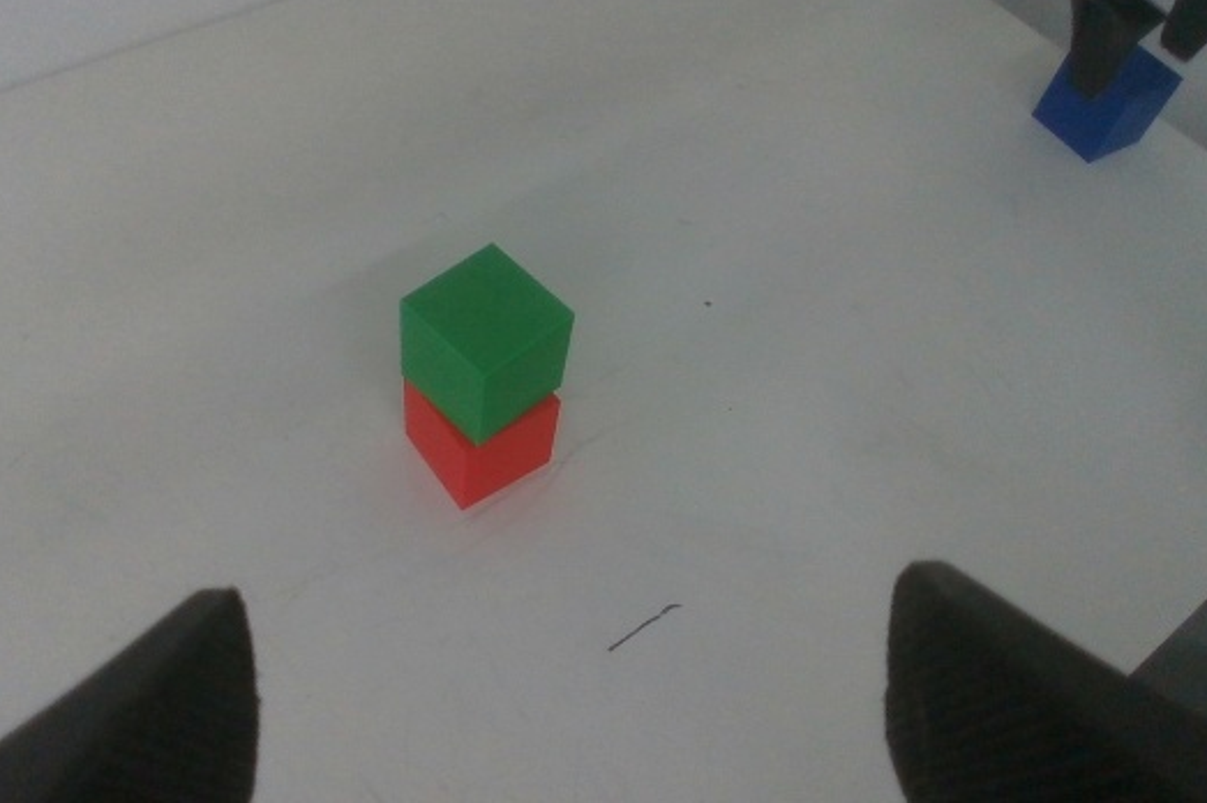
Prompt: Would a hand coming straight in from the left edge of the frame pass the green cube at pixel (488, 326)'s horizontal position before reaching the small deep-blue plastic cube at pixel (1097, 123)'s?
Response: yes

Prompt: If the small deep-blue plastic cube at pixel (1097, 123) and the green cube at pixel (488, 326) were slid sideways until both sat on one line of sight from the camera, which would block the view of the other, the green cube at pixel (488, 326) or the small deep-blue plastic cube at pixel (1097, 123)?
Response: the green cube

Prompt: If a vertical line is drawn on the image halfway between the green cube at pixel (488, 326) and the small deep-blue plastic cube at pixel (1097, 123), is the small deep-blue plastic cube at pixel (1097, 123) to its right or left?
Response: right

Prompt: If depth keying removed only the more distant of the small deep-blue plastic cube at pixel (1097, 123) and the green cube at pixel (488, 326), would the green cube at pixel (488, 326) stay in the picture?
Response: yes

